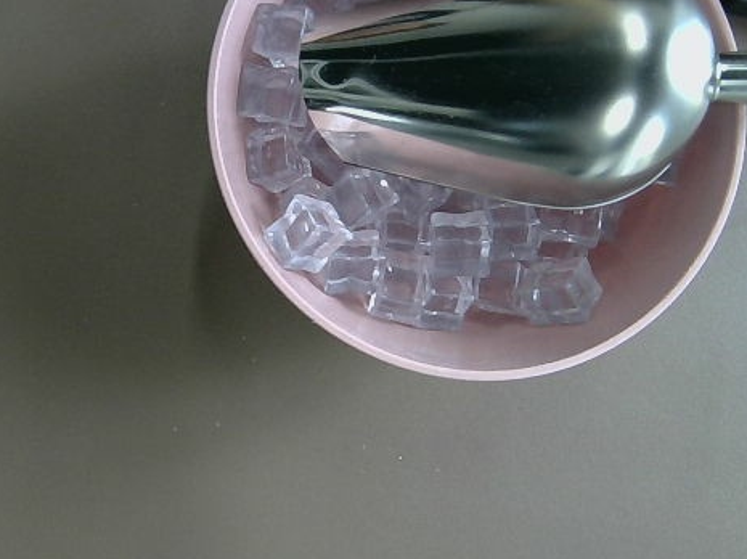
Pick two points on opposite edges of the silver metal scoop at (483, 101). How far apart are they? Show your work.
Physical span ≈ 15.1 cm
Endpoints: (321, 132), (742, 54)
Span in the image = √((742 - 321)² + (132 - 54)²) = 428 px
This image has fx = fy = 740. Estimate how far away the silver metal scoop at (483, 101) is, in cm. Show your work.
Distance = focal length × physical span / span in the image = 740 × 15.1 / 428 = 26.1 cm
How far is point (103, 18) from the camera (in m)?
0.358
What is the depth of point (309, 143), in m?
0.298
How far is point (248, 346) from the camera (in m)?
0.353
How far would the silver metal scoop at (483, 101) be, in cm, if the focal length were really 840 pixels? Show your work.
Distance = focal length × physical span / span in the image = 840 × 15.1 / 428 = 29.6 cm
